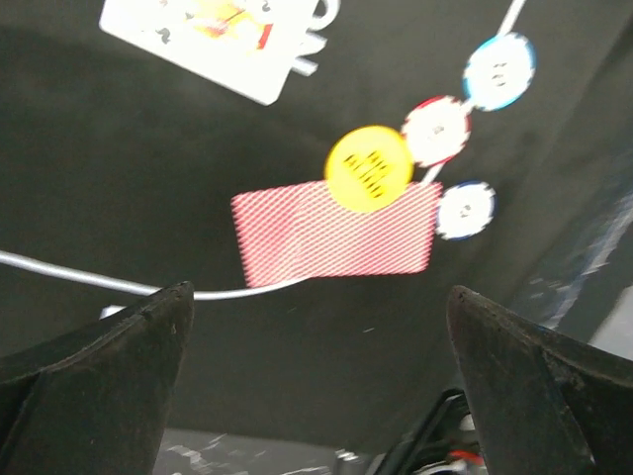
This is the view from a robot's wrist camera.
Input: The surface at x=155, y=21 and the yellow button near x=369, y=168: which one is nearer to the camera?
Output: the surface at x=155, y=21
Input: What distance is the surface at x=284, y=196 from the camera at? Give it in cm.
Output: about 25.3 cm
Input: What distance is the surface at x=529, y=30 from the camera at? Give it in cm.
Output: about 23.8 cm
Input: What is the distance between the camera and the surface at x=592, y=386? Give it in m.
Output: about 0.068 m
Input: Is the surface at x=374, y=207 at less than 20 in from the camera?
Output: yes
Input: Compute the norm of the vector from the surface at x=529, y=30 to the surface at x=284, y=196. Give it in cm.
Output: about 16.8 cm
